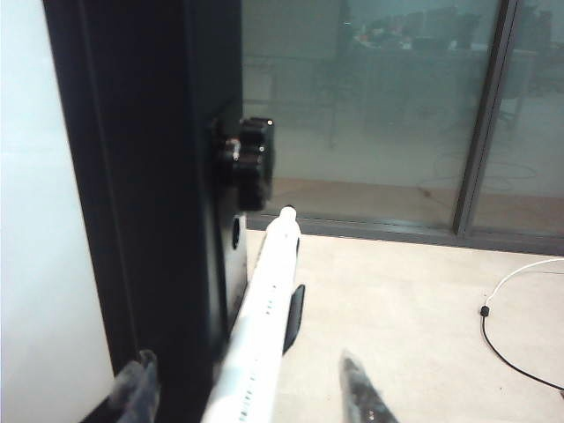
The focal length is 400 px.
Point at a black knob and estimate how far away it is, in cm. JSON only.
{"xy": [248, 158], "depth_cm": 8.7}
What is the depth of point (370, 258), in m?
1.75
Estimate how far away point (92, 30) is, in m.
0.07
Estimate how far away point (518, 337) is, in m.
1.43
